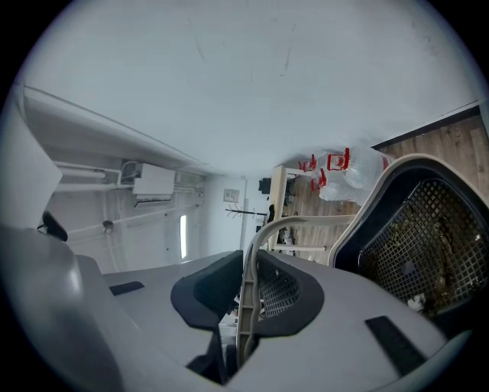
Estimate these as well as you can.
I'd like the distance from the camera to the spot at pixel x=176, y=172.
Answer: 209.2 cm
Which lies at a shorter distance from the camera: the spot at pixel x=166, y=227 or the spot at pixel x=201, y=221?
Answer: The spot at pixel x=166, y=227
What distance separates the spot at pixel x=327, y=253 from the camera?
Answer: 111.3 cm
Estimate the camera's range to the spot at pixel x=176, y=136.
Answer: 85.4 cm
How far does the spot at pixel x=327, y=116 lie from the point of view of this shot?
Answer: 45.5 cm
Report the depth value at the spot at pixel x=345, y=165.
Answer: 50.7 cm
